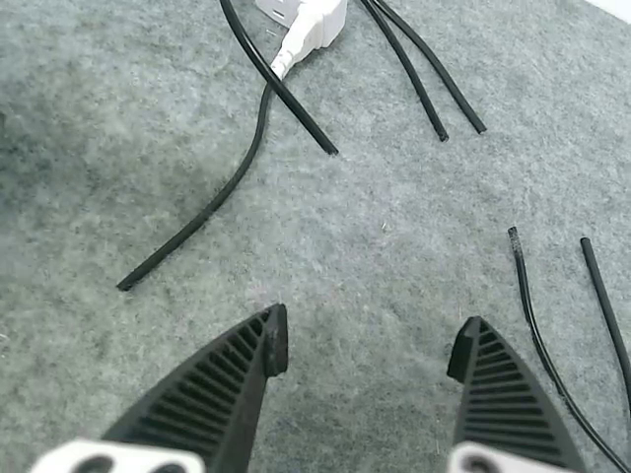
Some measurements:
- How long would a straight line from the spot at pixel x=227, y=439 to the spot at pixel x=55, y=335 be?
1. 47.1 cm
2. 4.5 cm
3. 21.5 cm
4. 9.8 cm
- 4
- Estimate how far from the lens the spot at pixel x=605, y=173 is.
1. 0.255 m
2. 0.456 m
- 1
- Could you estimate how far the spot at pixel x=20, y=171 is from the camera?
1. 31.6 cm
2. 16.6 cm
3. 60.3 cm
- 2
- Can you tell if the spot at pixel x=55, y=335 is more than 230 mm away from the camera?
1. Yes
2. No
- 2
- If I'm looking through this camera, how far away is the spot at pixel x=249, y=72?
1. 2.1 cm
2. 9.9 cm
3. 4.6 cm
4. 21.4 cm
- 4
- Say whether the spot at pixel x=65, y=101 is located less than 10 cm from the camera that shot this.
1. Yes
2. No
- 2
